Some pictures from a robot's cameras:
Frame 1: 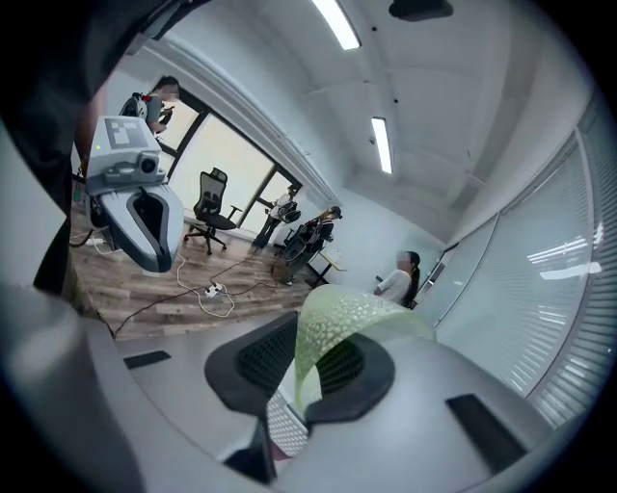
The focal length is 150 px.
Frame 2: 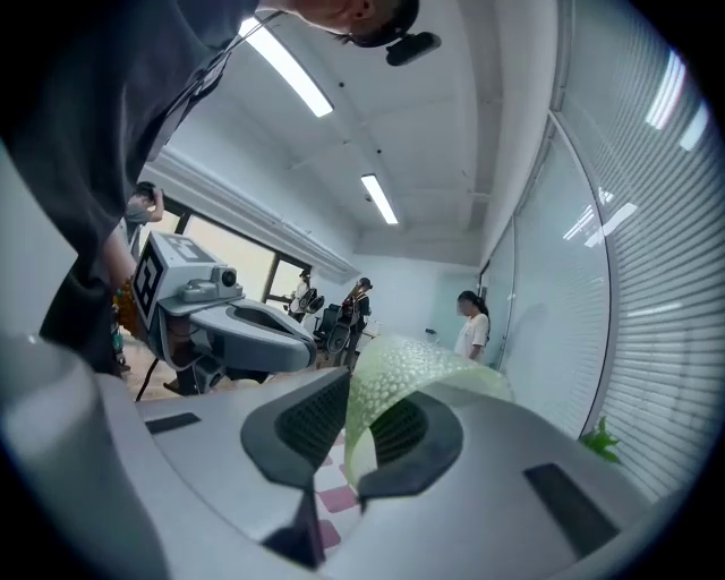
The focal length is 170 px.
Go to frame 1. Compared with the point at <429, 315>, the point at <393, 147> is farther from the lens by 1.23 m.
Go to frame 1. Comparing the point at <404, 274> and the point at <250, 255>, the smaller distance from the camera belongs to the point at <404, 274>.
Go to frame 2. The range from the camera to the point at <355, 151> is 2.08 m.
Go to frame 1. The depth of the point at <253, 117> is 1.79 m.
